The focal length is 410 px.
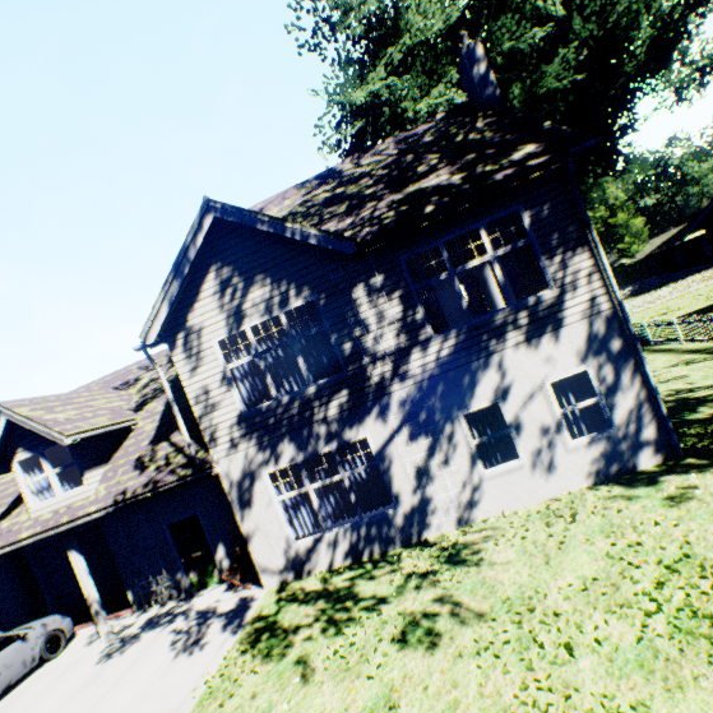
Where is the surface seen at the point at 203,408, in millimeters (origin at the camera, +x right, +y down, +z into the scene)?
(-3862, 1330, 10344)

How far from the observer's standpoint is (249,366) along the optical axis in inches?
414

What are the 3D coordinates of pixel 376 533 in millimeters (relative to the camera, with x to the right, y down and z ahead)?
(492, 4285, 9692)

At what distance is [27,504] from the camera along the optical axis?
11499 millimetres

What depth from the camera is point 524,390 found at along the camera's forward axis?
9.07 meters

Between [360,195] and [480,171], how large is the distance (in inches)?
135

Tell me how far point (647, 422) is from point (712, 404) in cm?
363

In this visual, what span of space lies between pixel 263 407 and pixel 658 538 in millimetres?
8215

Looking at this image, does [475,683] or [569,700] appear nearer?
[569,700]

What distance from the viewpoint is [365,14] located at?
3218 cm

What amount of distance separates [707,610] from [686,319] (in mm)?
16535

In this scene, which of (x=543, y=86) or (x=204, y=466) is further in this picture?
(x=543, y=86)

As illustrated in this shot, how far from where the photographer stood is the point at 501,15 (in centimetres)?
3262

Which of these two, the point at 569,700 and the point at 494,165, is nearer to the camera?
the point at 569,700

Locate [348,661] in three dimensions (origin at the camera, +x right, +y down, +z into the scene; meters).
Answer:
(-0.12, 4.87, 6.34)

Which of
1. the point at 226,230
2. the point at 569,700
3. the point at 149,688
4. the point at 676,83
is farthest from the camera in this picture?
the point at 676,83

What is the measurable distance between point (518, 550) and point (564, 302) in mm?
5243

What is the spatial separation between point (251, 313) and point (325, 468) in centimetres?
426

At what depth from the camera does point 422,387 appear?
9.43 meters

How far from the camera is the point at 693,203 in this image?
74.6 meters

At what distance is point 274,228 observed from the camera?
938cm

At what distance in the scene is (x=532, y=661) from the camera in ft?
16.5

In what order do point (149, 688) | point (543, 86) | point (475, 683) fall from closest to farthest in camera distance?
point (475, 683)
point (149, 688)
point (543, 86)
